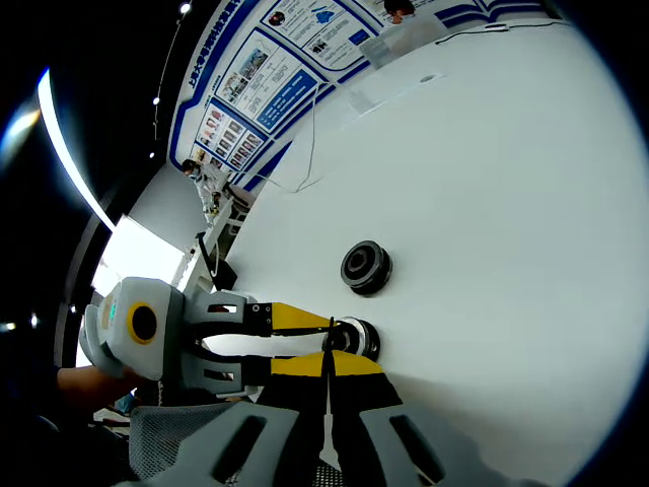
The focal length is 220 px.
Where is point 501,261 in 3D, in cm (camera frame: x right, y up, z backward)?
(11.1, -0.6, -10.5)

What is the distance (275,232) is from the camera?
1.387ft

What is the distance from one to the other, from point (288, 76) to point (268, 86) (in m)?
0.296

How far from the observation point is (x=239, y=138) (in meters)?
2.657

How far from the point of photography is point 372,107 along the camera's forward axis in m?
0.416

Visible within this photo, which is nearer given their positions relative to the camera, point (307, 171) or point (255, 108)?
point (307, 171)

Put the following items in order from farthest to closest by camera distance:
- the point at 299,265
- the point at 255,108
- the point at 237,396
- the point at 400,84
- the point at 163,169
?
1. the point at 163,169
2. the point at 255,108
3. the point at 400,84
4. the point at 299,265
5. the point at 237,396

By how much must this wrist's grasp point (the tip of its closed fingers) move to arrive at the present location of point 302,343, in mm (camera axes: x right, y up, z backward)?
(-30, -32, -77)

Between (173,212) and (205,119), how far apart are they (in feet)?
6.649

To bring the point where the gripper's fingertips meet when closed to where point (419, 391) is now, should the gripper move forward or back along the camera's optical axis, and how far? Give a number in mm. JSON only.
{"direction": "back", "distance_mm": 22}

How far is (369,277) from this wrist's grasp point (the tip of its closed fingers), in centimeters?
6.1

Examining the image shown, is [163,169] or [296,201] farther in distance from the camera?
[163,169]

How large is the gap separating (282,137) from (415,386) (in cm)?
302.7

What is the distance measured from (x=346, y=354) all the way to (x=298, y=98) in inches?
103.51

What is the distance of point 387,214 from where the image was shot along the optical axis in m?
0.210

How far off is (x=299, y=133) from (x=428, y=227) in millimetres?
1004

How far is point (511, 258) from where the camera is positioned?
100 mm

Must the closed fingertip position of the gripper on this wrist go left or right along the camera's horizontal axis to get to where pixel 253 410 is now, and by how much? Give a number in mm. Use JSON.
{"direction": "left", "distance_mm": 27}

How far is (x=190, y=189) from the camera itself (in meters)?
3.625

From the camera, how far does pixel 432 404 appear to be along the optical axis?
9.2 centimetres

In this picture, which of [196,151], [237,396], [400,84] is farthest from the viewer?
[196,151]

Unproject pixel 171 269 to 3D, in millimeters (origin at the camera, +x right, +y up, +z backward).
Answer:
(-3055, -354, -3357)

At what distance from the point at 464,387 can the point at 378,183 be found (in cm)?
23.1

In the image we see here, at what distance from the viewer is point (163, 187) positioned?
3.269 m

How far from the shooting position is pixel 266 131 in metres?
2.503

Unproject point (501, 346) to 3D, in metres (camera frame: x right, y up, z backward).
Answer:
(0.096, -0.053, -0.082)

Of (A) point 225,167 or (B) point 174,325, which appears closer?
(B) point 174,325
